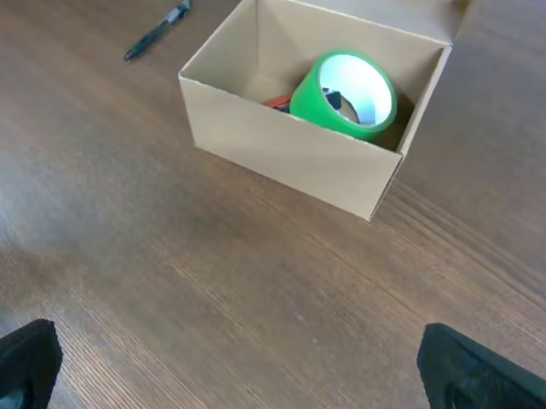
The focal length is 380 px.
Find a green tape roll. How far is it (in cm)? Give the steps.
Position in the image: (343, 72)
Opposite edges: (305, 76), (395, 111)
Size in pixels = sqrt((395 - 305)^2 + (111 - 76)^2) = 97 px
Actual size ≈ 8.9 cm
Distance from the camera = focal length * actual size / size in pixels = 380 * 8.9 / 97 = 34.9 cm
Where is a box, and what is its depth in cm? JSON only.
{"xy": [286, 25], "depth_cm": 39.7}
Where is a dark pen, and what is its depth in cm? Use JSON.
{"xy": [179, 12], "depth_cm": 51.6}
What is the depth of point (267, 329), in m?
0.307
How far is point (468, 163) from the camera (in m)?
0.380
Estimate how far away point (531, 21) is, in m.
0.485
